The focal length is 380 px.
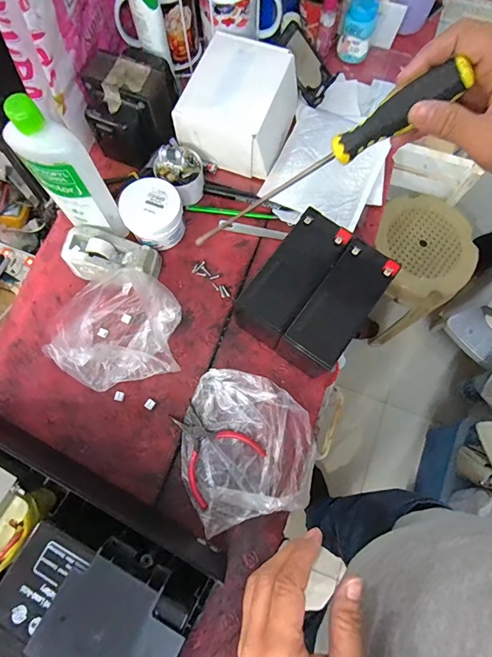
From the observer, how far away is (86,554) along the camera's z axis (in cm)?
31.8

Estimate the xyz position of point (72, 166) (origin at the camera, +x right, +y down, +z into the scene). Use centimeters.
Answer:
(-18.0, -16.7, 39.6)

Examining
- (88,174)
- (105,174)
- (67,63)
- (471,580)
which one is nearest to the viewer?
(471,580)

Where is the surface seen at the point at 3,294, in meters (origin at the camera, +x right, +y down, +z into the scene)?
(-0.382, -0.054, 0.604)

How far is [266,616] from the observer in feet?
0.853

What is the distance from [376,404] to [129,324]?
106.9 centimetres

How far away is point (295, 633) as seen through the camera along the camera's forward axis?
0.812 feet

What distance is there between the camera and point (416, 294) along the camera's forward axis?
1042mm

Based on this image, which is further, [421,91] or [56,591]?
[56,591]

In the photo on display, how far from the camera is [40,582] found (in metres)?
0.312

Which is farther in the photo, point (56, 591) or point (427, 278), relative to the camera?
point (427, 278)

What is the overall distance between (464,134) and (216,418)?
0.374 meters

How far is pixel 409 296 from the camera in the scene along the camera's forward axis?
105.5cm

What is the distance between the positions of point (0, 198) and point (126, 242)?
0.455m

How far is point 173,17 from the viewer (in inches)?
20.74

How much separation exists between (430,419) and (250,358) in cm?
116.7

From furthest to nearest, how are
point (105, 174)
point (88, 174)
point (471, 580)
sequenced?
point (105, 174) → point (88, 174) → point (471, 580)

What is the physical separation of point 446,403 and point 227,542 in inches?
48.03

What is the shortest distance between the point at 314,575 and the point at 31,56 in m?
1.424

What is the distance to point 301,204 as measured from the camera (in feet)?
1.758

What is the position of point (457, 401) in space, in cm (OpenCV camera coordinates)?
(76.7, 26.6, 138.7)

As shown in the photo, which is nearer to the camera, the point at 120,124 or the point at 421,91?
the point at 421,91

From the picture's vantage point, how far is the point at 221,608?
1.372 feet
